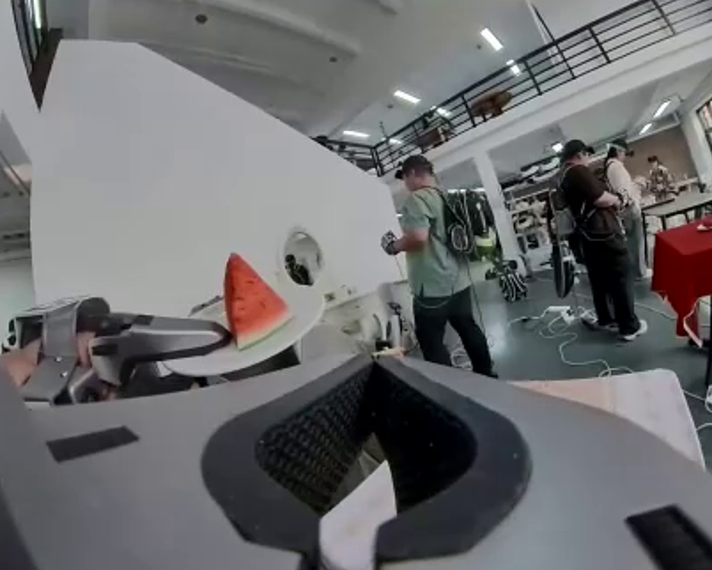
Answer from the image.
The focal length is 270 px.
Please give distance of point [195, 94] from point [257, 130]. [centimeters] 73.5 cm
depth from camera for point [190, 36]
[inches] 127.6 in
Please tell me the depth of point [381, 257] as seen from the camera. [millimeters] 3409 mm
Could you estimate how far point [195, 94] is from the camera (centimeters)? 198.0 cm
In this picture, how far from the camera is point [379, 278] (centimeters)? 330.5 cm
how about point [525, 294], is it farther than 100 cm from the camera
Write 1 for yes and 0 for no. 1
